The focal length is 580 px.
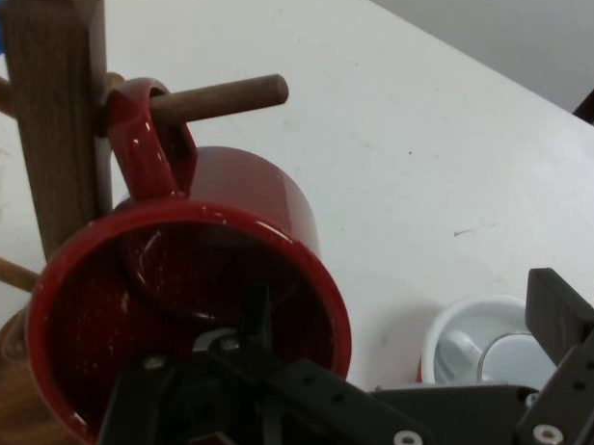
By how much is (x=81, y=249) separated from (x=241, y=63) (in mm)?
487

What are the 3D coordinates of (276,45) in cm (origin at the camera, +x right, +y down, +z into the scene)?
(-2.3, -19.6, 64.9)

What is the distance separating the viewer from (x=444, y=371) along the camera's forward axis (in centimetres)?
43.9

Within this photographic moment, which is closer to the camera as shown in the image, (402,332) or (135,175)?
(135,175)

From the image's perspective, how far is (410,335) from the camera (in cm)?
49.5

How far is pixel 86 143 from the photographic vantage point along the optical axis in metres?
0.186

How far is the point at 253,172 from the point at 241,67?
0.428 meters

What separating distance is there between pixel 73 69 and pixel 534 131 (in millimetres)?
633

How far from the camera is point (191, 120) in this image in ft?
0.620

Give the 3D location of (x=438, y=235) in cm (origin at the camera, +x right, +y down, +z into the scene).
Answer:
(13.7, 1.3, 56.5)

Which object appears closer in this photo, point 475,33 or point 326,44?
point 326,44

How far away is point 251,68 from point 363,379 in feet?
1.126

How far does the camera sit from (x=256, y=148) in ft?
1.846

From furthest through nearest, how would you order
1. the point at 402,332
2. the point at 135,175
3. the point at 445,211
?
the point at 445,211 > the point at 402,332 > the point at 135,175

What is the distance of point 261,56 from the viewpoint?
2.081 feet

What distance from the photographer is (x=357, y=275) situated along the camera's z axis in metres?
0.514

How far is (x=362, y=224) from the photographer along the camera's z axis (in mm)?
547

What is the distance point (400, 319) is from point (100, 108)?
1.215 ft

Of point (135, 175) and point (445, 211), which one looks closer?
point (135, 175)

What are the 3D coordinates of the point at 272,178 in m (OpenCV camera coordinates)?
(-0.009, -0.017, 0.221)

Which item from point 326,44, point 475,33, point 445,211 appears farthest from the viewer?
point 475,33

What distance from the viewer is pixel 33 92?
0.169 meters

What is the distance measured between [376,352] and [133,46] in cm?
38.1
